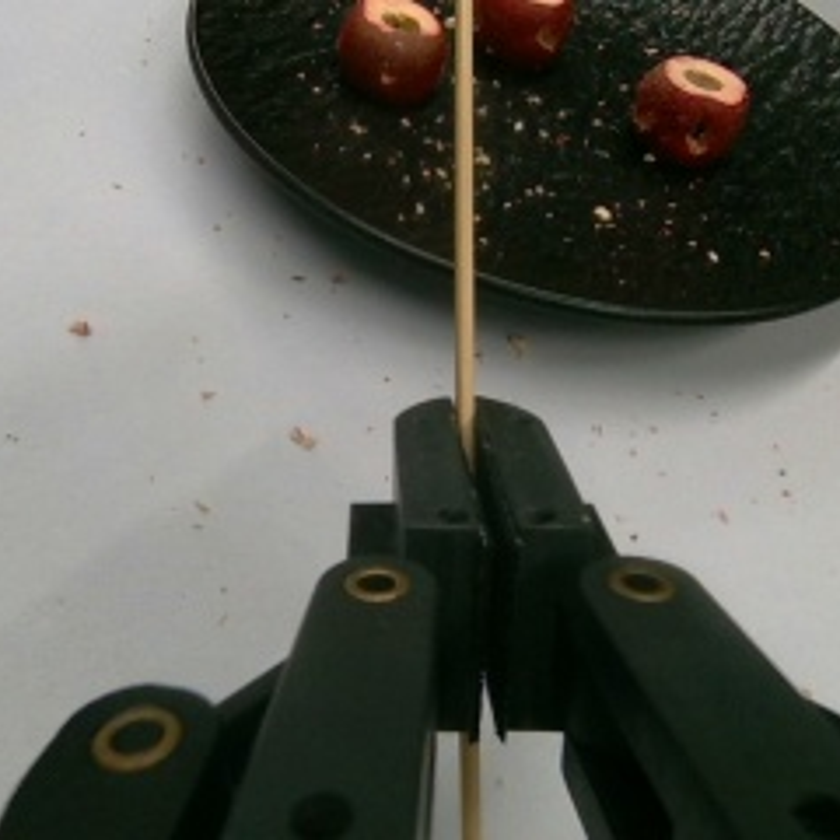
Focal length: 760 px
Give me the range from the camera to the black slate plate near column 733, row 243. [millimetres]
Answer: 190mm.
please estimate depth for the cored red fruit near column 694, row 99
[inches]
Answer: 7.8in.
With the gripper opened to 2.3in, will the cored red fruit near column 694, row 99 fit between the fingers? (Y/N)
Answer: Y.
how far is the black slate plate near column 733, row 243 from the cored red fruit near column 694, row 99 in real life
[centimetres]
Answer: 4.1cm.
